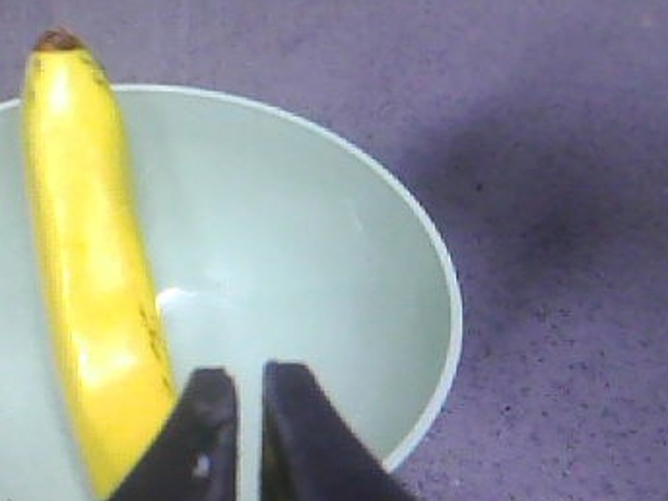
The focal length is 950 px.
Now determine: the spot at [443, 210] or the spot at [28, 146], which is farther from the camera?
spot at [443, 210]
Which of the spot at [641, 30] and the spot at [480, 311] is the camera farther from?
spot at [641, 30]
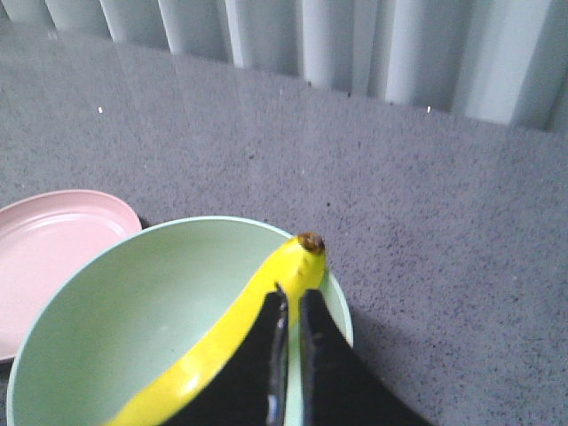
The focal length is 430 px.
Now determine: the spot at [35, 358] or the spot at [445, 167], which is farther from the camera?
spot at [445, 167]
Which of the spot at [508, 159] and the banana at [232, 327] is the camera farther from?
spot at [508, 159]
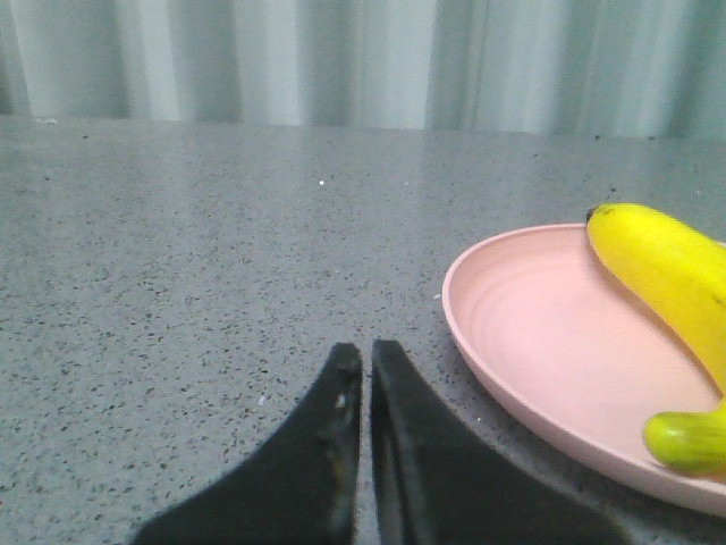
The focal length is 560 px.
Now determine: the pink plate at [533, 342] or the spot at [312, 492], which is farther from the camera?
pink plate at [533, 342]
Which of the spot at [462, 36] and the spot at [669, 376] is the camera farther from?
spot at [462, 36]
